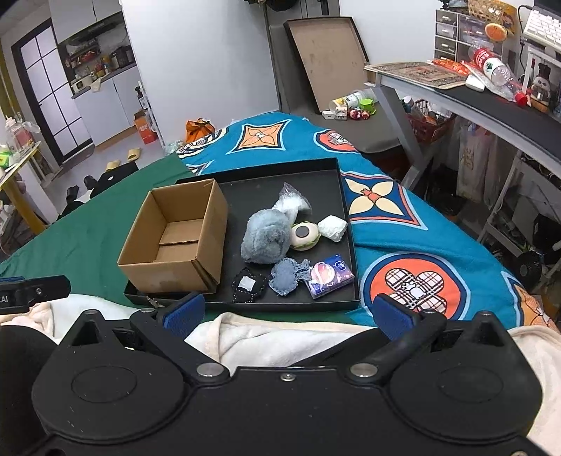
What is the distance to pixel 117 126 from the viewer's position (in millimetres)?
2067

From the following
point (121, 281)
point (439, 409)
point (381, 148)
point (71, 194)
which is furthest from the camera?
point (71, 194)

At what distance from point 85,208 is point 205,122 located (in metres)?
0.94

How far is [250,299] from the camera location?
367 millimetres

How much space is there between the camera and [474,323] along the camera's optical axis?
0.07m

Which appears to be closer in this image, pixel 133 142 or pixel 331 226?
pixel 331 226

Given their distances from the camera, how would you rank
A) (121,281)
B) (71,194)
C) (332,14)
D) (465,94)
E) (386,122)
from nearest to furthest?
1. (465,94)
2. (121,281)
3. (386,122)
4. (332,14)
5. (71,194)

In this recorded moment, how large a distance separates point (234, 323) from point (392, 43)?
1017 mm

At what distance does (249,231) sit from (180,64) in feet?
4.78

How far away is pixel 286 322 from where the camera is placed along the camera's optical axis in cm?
33.6

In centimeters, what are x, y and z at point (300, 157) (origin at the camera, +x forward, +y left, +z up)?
(61.4, -3.2, 17.6)

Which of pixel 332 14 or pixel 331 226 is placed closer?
pixel 331 226

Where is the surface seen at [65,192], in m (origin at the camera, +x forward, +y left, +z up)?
(1.732, 2.032, 0.348)

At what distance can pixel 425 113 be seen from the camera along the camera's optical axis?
66.8cm

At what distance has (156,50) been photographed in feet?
3.68

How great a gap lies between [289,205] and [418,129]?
17.80 inches

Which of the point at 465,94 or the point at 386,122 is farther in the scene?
the point at 386,122

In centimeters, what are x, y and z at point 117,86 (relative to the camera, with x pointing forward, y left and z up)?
(181.3, 161.7, 137.1)

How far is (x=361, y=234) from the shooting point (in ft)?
1.41

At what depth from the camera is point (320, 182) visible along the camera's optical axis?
52.4cm

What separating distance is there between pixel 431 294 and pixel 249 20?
5.681ft

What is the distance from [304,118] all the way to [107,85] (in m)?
2.25

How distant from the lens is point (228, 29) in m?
1.23
